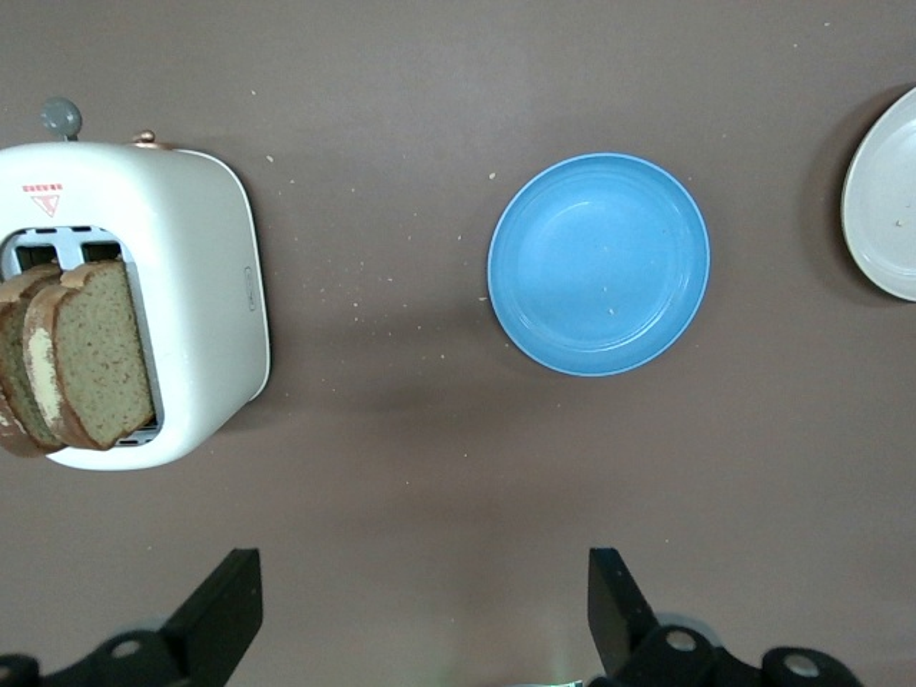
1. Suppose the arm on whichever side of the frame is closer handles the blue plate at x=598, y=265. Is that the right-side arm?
yes
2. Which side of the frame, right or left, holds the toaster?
left
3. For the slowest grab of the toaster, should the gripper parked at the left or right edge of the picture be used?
right
